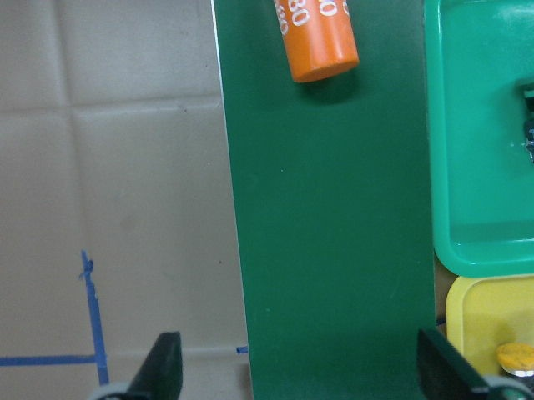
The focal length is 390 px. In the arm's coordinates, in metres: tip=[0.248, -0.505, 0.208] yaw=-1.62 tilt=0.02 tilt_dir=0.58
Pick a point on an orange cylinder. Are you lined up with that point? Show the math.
Orange cylinder: at (315, 28)
Going straight down, the gripper lands at: (287, 263)
Offset right in the image ~ 0.019 m
Offset up in the image ~ 0.161 m
Image right, in the arm's axes = (cos(yaw), sin(yaw)) = (cos(-1.62), sin(-1.62)) = (-0.049, -0.999)
Image up, in the arm's axes = (-sin(yaw), cos(yaw)) = (0.999, -0.049)
Move = offset right * image right + offset up * image up = 0.019 * (-0.049, -0.999) + 0.161 * (0.999, -0.049) = (0.160, -0.027) m
New position = tip + move = (0.248, -0.505) + (0.160, -0.027) = (0.408, -0.532) m
Distance to move = sqrt(0.160**2 + (-0.027)**2) = 0.162 m
Lined up (within 0.02 m)? 0.162 >= 0.02, so no
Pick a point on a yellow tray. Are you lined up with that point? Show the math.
Yellow tray: at (490, 310)
Going straight down, the gripper lands at: (287, 263)
Offset right in the image ~ 0.196 m
Offset up in the image ~ -0.066 m
Image right, in the arm's axes = (cos(yaw), sin(yaw)) = (cos(-1.62), sin(-1.62)) = (-0.049, -0.999)
Image up, in the arm's axes = (-sin(yaw), cos(yaw)) = (0.999, -0.049)
Move = offset right * image right + offset up * image up = 0.196 * (-0.049, -0.999) + (-0.066) * (0.999, -0.049) = (-0.076, -0.193) m
New position = tip + move = (0.248, -0.505) + (-0.076, -0.193) = (0.172, -0.698) m
Distance to move = sqrt((-0.076)**2 + (-0.193)**2) = 0.207 m
Lined up (within 0.02 m)? 0.207 >= 0.02, so no
